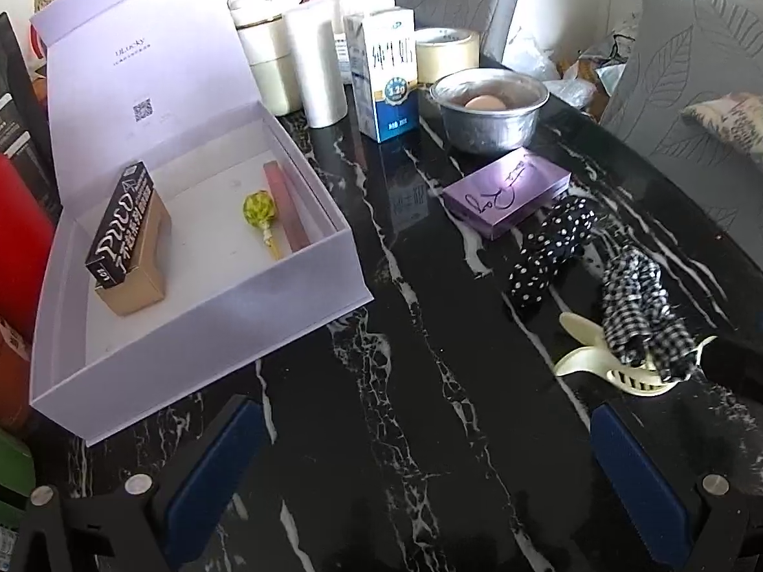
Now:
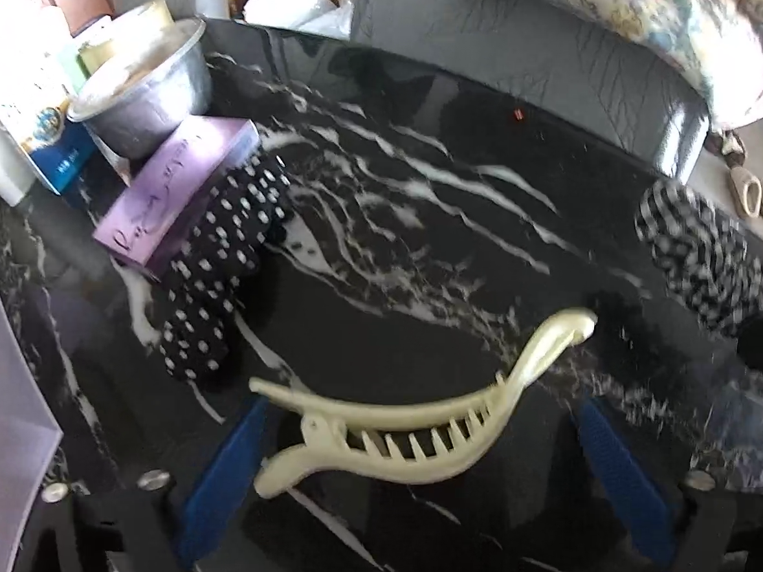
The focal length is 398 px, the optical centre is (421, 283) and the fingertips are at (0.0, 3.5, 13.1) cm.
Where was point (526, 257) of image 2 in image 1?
[706, 316]
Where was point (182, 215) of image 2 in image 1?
[521, 209]
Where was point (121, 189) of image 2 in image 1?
[452, 166]
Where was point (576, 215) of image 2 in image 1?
[735, 307]
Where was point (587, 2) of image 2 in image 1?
out of view
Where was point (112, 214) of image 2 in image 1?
[463, 183]
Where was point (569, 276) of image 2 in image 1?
[724, 334]
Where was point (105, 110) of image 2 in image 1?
[463, 111]
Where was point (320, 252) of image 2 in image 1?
[603, 268]
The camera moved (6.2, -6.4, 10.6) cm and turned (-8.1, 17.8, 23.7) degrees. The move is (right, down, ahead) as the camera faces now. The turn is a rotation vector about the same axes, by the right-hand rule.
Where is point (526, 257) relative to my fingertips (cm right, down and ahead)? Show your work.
In image 1: (706, 316)
Lens distortion: too large to triangulate
Depth by eye: about 15.0 cm
Right of the camera = (x - centre x) * depth / focal length = (526 - 421) * 15.0 / 398 = 4.0 cm
Down from the camera = (y - centre y) * depth / focal length = (257 - 283) * 15.0 / 398 = -1.0 cm
Offset = (right, down, depth) - fingertips = (4.0, -1.0, 15.0) - (0.0, 3.5, 13.1) = (4.0, -4.5, 1.9) cm
Would closing now pinch that exact spot? no
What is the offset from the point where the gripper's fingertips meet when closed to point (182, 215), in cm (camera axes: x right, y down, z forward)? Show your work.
In image 1: (521, 209)
Lens distortion: too large to triangulate
Depth by eye: about 15.2 cm
Right of the camera: about -10.6 cm
Down from the camera: about -3.1 cm
Offset = (right, down, depth) - fingertips = (-10.6, -3.1, 15.2) - (0.0, 3.5, 13.1) = (-10.6, -6.6, 2.1) cm
Would closing now pinch that exact spot? no
